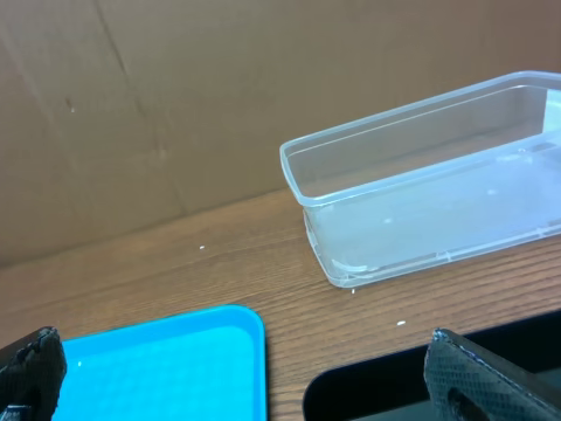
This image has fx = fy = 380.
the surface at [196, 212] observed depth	26 inches
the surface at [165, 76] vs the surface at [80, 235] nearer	the surface at [165, 76]
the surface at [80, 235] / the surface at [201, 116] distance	12 inches
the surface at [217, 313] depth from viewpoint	15 inches
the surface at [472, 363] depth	3 inches
